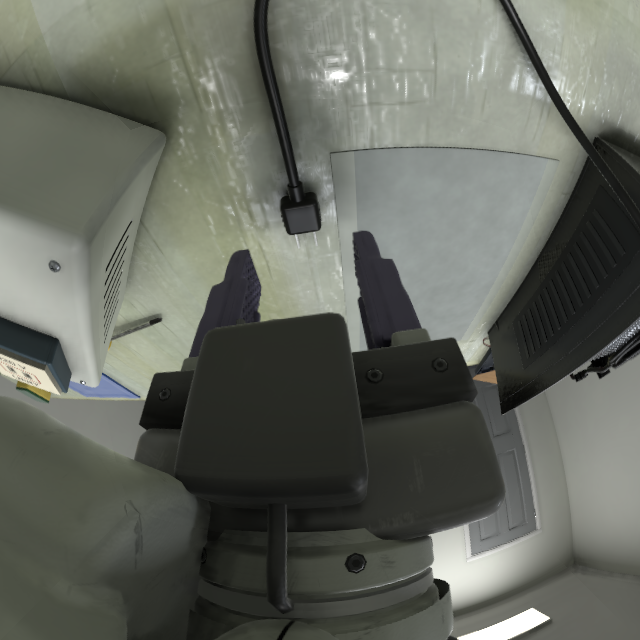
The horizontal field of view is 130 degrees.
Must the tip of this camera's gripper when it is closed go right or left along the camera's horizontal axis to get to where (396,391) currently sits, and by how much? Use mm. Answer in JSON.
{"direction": "right", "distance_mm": 28}

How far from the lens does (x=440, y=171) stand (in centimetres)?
15.3

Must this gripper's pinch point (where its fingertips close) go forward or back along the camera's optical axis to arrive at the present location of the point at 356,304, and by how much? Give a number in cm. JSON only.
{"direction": "forward", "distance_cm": 11.9}

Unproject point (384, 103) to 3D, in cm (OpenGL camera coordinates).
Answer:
(3.5, 11.7, -11.7)

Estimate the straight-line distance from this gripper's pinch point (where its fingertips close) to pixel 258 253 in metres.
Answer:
0.068

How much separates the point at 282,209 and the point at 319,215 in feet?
0.078

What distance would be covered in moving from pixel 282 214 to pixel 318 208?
22mm

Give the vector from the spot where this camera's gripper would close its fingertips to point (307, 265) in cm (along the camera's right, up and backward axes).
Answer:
(-0.1, 1.1, -7.0)

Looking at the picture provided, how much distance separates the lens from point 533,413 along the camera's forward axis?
2.367m

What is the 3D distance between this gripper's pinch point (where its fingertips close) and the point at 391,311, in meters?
0.073

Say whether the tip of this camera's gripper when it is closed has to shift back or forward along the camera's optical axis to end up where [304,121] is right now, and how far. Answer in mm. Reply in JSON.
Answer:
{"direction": "back", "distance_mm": 29}

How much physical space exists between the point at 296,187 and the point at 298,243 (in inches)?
1.82

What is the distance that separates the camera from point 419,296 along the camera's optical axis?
0.886 feet

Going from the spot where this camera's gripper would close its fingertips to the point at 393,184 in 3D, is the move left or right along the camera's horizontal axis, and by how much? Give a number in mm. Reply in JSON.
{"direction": "right", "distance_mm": 56}

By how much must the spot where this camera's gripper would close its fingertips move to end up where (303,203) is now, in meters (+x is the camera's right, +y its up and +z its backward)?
(-0.001, 0.036, -0.004)

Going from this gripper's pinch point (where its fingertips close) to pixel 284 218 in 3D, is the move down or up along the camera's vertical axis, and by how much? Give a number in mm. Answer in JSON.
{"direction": "up", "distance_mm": 30}

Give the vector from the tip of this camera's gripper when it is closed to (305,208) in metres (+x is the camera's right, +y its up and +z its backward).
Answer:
(0.000, 0.034, -0.006)

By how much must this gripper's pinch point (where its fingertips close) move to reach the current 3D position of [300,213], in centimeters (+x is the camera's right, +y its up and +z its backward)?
(-0.3, 3.2, -0.9)

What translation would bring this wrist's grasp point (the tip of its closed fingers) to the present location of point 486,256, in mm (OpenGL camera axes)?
(162, 25, -69)

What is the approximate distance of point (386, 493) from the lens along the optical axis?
48 mm
